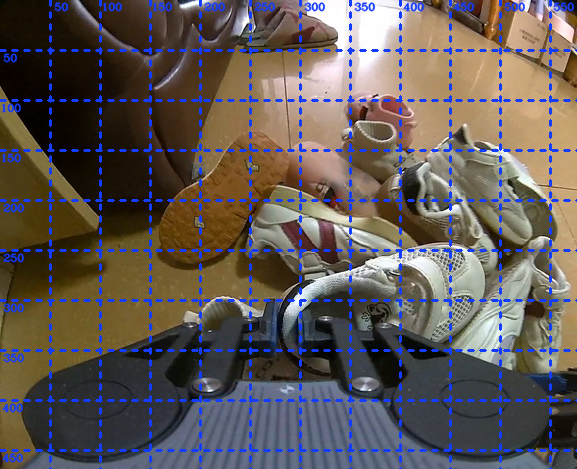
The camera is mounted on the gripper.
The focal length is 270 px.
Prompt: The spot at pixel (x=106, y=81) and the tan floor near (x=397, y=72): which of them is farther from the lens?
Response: the tan floor near (x=397, y=72)

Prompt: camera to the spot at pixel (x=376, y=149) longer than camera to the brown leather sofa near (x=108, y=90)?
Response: yes

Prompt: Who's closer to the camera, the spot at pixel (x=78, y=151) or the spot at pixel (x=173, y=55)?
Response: the spot at pixel (x=78, y=151)

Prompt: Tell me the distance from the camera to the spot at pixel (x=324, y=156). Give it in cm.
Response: 27.8cm

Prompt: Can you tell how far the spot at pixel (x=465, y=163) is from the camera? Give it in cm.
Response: 23.2cm

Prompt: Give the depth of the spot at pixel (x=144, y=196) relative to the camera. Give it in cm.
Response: 27.5cm

